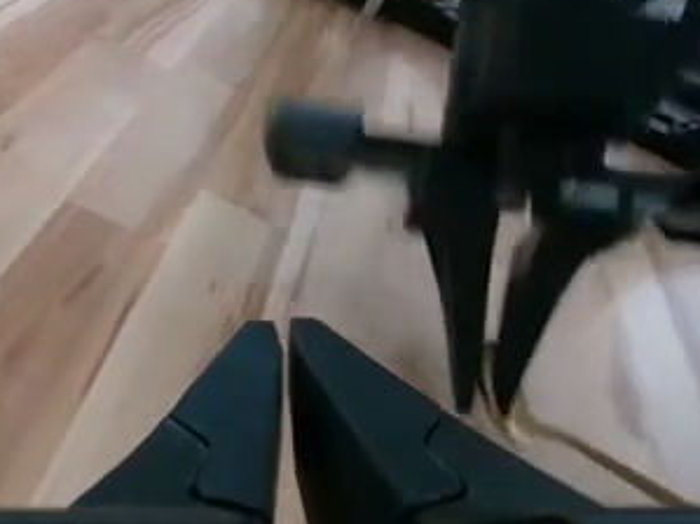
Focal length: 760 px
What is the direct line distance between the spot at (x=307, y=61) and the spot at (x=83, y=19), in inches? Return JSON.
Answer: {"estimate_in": 5.9}
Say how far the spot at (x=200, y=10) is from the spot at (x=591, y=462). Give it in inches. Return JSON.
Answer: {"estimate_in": 13.1}
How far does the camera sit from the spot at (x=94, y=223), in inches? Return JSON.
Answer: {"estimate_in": 11.0}
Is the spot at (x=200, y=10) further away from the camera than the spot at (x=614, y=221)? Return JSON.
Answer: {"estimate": true}
